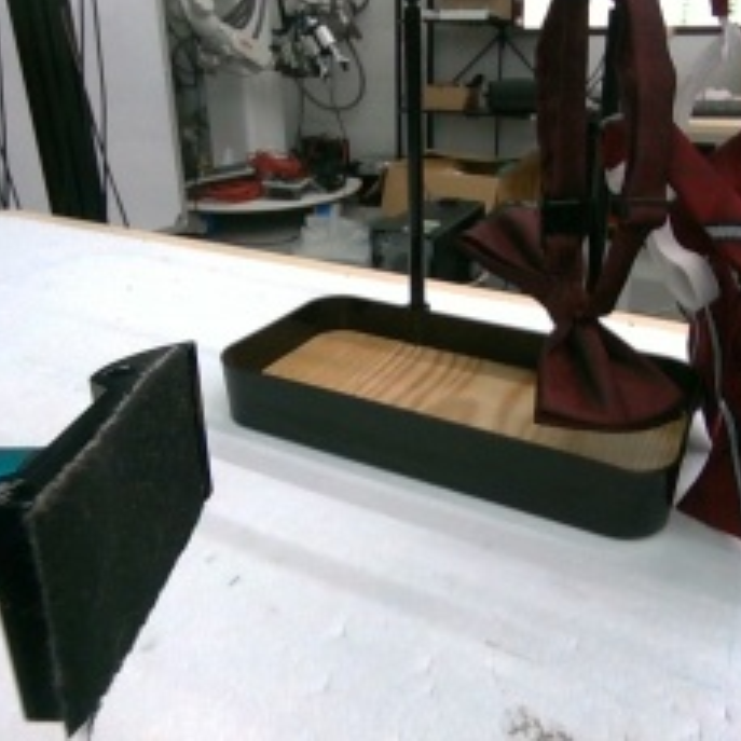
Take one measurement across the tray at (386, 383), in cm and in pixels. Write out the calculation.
True size ≈ 19.1 cm
Edge pixels: (225, 365), (682, 456)
Size in the image = sqrt((682 - 225)^2 + (456 - 365)^2) = 466 px
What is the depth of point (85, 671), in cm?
6.6
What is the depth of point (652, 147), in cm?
22.1
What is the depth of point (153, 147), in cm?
241.5
